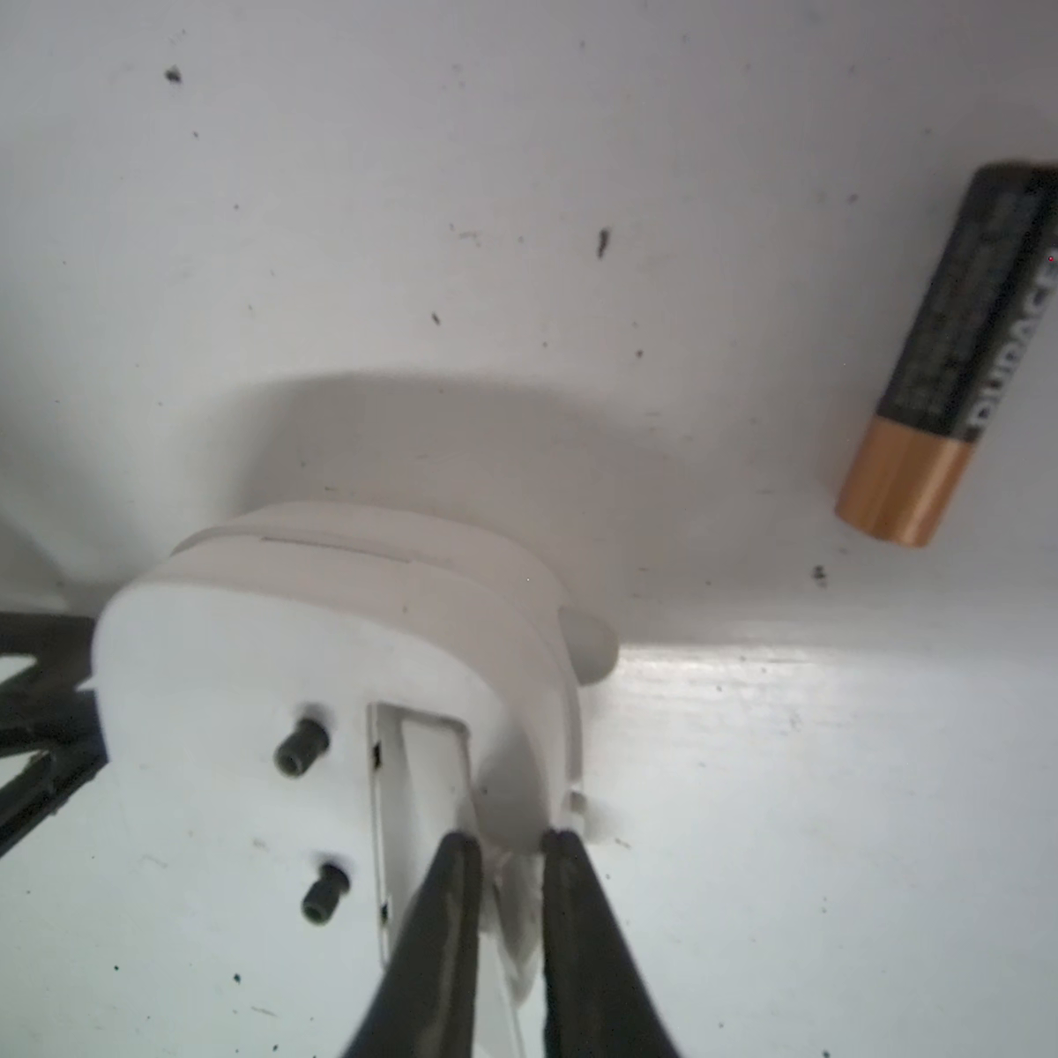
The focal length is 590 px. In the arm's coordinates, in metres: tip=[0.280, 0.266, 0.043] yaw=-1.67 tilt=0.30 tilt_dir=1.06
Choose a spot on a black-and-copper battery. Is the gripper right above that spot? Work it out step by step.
Black-and-copper battery: pixel (1025, 207)
Spot straight below the gripper: (502, 864)
Gap right in the image ≈ 0.058 m
Gap up in the image ≈ 0.089 m
Image right, in the arm's axes = (cos(yaw), sin(yaw)) = (cos(-1.67), sin(-1.67)) = (-0.099, -0.995)
Image up, in the arm's axes = (-sin(yaw), cos(yaw)) = (0.995, -0.099)
Move = gap right × image right + gap up × image up = 0.058 × (-0.099, -0.995) + 0.089 × (0.995, -0.099) = (0.083, -0.067) m
New position = tip + move = (0.280, 0.266) + (0.083, -0.067) = (0.363, 0.199) m
Length of the move = √(0.083² + (-0.067)²) = 0.107 m
Lined up (within 0.02 m)? 0.107 ≥ 0.02, so no
